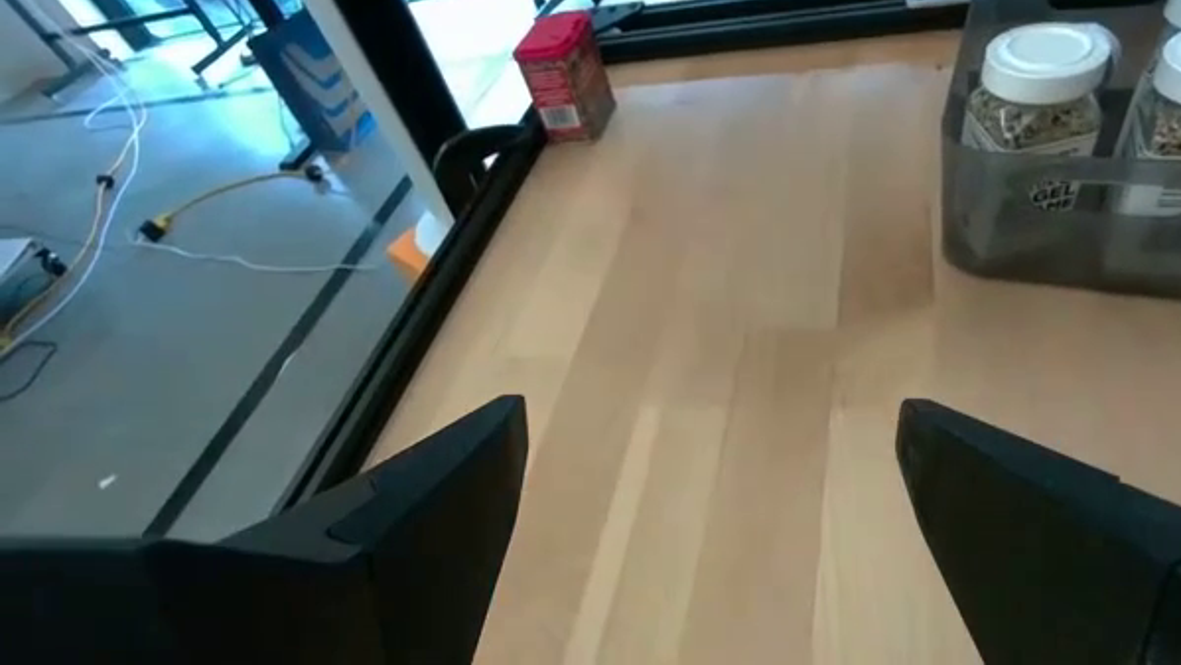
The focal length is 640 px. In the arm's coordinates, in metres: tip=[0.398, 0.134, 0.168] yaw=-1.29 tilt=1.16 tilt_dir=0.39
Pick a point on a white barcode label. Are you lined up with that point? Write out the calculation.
White barcode label: pixel (558, 115)
Spot straight below the gripper: below the image
Error right in the image ≈ -0.106 m
Error up in the image ≈ 0.399 m
Image right, in the arm's axes = (cos(yaw), sin(yaw)) = (cos(-1.29), sin(-1.29)) = (0.277, -0.961)
Image up, in the arm's axes = (-sin(yaw), cos(yaw)) = (0.961, 0.277)
Move = error right * image right + error up * image up = -0.106 * (0.277, -0.961) + 0.399 * (0.961, 0.277) = (0.354, 0.212) m
Target = tip + move = (0.398, 0.134) + (0.354, 0.212) = (0.752, 0.346) m
Distance to move = sqrt(0.354^2 + 0.212^2) = 0.413 m
Lined up (within 0.02 m)? 0.413 >= 0.02, so no
